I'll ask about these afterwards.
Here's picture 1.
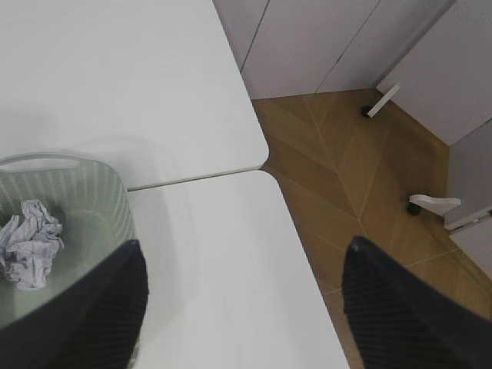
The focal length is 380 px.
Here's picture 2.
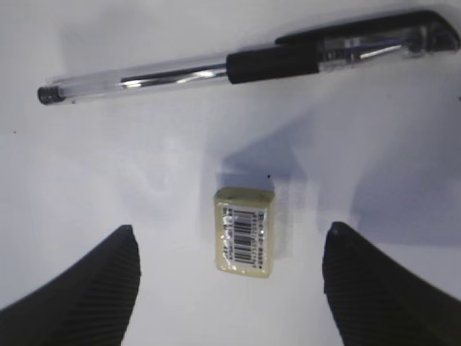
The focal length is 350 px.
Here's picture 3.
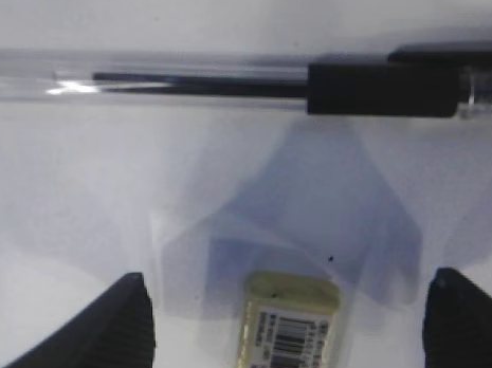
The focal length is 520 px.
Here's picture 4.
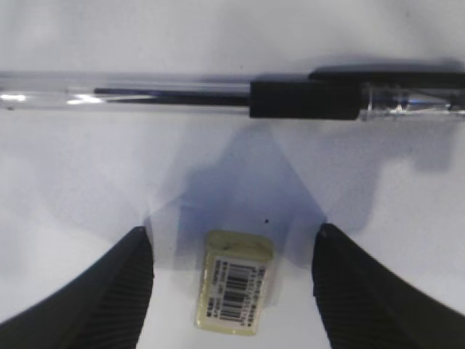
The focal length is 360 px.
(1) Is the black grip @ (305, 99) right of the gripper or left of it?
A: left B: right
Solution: B
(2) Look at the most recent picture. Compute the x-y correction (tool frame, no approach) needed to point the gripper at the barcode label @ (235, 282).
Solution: 0.1 cm to the right, then 0.9 cm down.
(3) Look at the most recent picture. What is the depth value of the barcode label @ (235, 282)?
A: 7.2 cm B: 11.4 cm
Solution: B
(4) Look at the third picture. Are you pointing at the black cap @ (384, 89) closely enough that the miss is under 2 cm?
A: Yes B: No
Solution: B
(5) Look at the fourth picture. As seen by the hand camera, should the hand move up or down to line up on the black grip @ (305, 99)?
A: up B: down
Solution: A
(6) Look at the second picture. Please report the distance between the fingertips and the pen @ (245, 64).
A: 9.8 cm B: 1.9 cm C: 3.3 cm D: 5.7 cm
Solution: D
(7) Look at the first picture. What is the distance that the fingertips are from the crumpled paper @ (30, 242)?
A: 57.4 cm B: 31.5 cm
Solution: B
